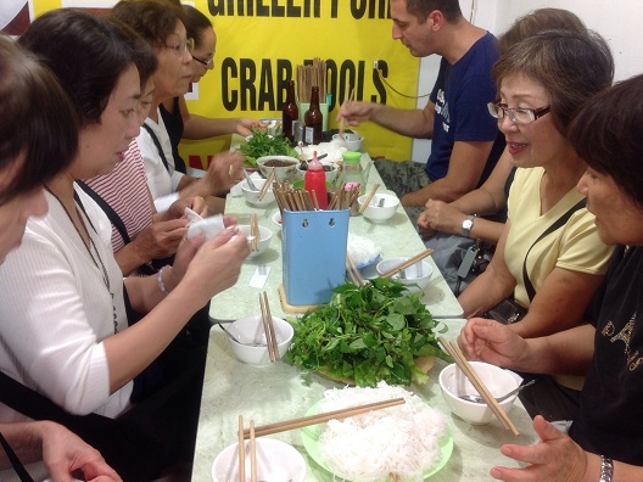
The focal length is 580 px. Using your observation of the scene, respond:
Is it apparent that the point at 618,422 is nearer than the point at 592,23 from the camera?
Yes

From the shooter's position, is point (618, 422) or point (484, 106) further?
point (484, 106)

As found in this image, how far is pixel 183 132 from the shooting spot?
358cm

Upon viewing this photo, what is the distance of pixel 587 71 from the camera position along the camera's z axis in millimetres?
1582

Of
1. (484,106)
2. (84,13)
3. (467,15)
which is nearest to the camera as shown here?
(84,13)

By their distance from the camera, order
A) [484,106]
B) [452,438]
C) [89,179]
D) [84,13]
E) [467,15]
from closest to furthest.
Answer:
1. [452,438]
2. [84,13]
3. [89,179]
4. [484,106]
5. [467,15]

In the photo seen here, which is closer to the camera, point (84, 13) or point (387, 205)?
point (84, 13)

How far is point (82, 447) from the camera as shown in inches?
44.2

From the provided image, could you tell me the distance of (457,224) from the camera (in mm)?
2427

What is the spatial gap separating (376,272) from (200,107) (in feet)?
8.22

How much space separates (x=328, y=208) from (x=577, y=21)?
1.35 m

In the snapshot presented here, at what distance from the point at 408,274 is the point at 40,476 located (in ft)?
3.38

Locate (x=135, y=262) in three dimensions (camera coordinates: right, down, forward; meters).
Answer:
(-0.61, 0.07, 1.92)

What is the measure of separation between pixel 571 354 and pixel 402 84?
269 cm

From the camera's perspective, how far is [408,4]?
2974 millimetres

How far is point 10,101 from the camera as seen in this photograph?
2.34ft

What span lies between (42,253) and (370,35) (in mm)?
3017

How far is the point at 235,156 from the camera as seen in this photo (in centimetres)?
261

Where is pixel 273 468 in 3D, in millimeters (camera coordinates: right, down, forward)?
(-82, 388, 1001)

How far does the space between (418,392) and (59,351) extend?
726 millimetres

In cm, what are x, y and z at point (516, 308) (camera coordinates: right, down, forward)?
(62, 22, 187)

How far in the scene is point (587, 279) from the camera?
152 cm

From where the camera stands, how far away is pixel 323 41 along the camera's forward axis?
370 cm
